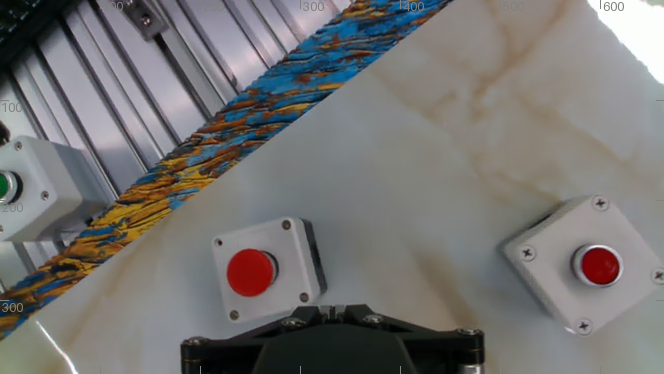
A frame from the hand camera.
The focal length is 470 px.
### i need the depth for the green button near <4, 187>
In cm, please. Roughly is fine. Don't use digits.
forty centimetres

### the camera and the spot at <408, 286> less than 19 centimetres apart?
no

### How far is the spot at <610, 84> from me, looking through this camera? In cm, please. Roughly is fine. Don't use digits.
forty-one centimetres

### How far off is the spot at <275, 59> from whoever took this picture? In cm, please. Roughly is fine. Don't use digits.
forty-six centimetres

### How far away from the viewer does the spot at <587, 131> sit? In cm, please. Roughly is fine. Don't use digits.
forty-one centimetres

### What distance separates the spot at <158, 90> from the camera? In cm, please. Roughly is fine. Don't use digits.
forty-eight centimetres

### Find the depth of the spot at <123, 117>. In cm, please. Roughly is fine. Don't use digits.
forty-eight centimetres

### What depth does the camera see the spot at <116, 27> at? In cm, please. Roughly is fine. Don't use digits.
forty-nine centimetres

